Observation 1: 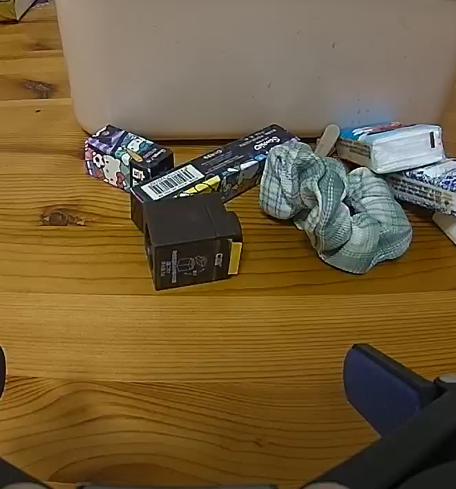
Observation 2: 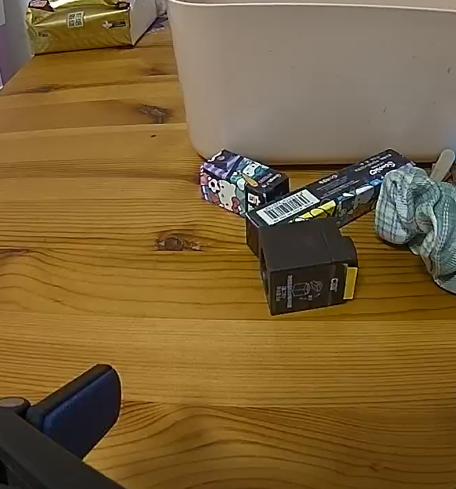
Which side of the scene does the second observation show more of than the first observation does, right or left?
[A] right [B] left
[B]
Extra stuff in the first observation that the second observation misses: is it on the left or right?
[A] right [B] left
[A]
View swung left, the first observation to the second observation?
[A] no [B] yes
[B]
